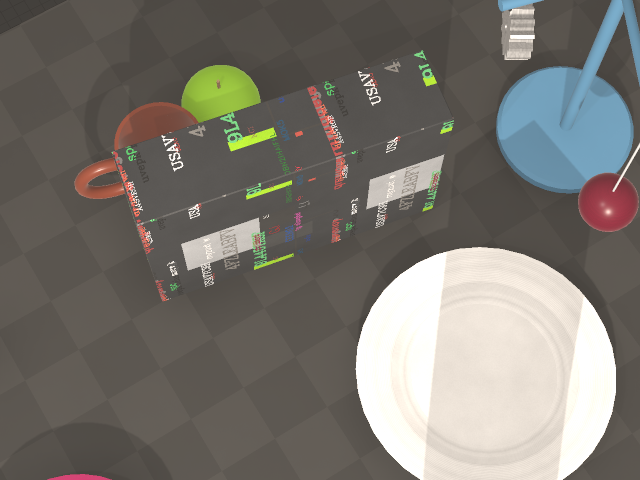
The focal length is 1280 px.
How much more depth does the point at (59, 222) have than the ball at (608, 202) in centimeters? Around 13.3 centimetres.
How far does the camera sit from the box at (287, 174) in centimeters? Around 84.8 centimetres.
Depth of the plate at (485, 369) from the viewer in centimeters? Around 96.2 centimetres.
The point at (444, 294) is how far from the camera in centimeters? Around 97.7 centimetres.
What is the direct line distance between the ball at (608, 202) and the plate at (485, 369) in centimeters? Around 16.8 centimetres.
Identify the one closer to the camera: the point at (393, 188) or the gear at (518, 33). The gear at (518, 33).
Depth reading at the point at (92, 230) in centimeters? Around 100.2 centimetres.
